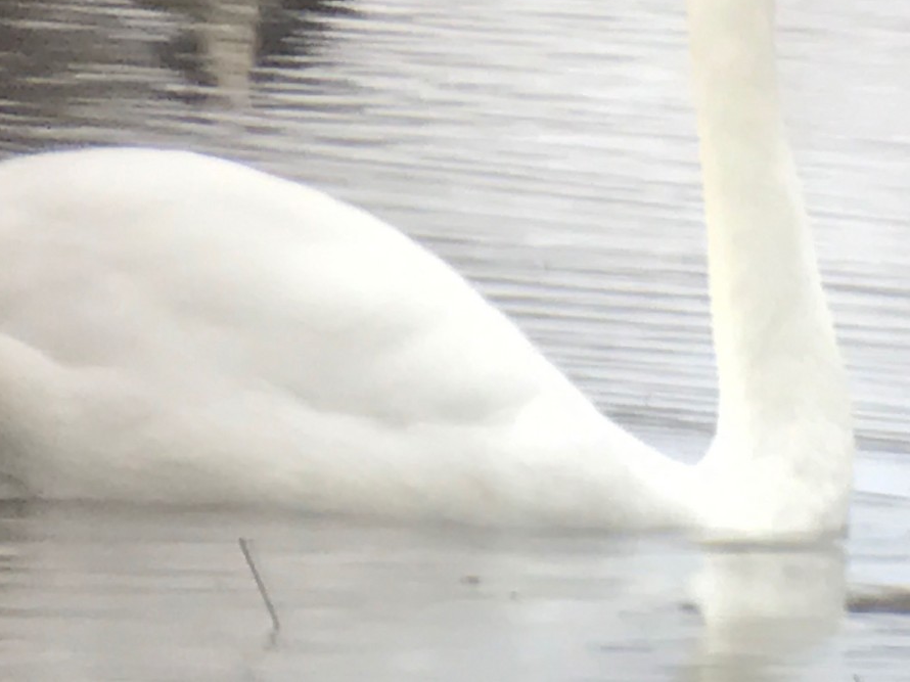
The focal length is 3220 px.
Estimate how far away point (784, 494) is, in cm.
186.6
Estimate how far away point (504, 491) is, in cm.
183.3
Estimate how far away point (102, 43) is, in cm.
219.8
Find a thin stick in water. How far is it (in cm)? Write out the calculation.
Location: (259, 583)
Endpoints: (240, 536), (278, 629)
Size in the image = √((278 - 240)² + (629 - 536)²) = 100 px
True size ≈ 5.7 cm
Distance = focal length × true size / size in the image = 3220 × 5.7 / 100 = 183.5 cm
